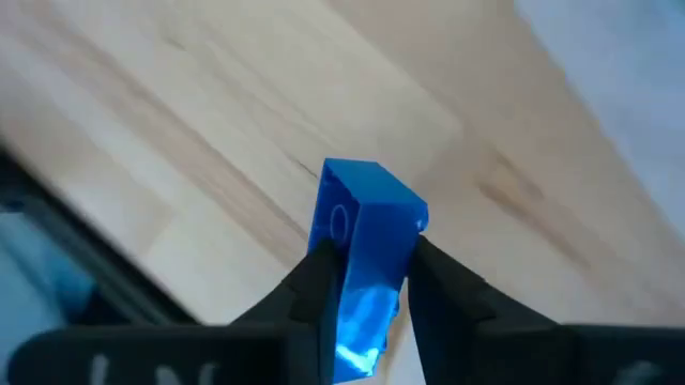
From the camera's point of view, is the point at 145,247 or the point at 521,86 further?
the point at 145,247

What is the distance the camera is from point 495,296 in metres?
0.067

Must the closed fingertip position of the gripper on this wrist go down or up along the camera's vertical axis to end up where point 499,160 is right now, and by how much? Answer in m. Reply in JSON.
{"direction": "up", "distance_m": 0.032}

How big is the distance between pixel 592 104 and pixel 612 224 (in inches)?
2.17

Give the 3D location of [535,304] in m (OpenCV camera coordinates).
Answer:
(0.096, 0.056, 0.169)

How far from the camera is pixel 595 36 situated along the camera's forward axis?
0.145 m

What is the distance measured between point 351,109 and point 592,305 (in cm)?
14.9

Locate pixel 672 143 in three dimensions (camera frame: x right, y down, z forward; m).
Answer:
(0.141, -0.020, 0.146)

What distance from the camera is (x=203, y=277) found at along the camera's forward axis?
20.5cm

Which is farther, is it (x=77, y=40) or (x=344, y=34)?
(x=77, y=40)

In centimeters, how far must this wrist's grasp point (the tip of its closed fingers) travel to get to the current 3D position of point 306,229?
8.1

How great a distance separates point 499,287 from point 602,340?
0.150 m

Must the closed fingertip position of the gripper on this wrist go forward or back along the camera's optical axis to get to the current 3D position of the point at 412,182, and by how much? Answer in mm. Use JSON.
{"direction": "forward", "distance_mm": 62}

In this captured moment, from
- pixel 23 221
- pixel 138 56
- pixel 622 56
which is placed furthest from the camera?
pixel 23 221

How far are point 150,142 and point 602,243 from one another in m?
0.239

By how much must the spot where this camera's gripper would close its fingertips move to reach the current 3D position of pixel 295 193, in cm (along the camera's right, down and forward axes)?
(-3.5, -1.7, 7.4)

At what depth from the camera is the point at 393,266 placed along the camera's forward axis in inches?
3.66

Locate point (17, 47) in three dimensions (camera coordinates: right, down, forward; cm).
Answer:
(-19.3, -8.5, 20.5)

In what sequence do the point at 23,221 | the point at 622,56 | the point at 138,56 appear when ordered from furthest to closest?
the point at 23,221 → the point at 138,56 → the point at 622,56

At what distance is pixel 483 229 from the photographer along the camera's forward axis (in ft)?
0.553

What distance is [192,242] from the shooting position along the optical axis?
20.3cm

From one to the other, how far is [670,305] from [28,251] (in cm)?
35.0

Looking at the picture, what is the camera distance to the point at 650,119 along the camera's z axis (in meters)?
0.146

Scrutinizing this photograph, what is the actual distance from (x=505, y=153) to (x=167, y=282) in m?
0.205

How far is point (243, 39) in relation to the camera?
17.5cm

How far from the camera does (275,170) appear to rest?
0.183 meters

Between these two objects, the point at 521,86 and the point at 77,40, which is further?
the point at 77,40
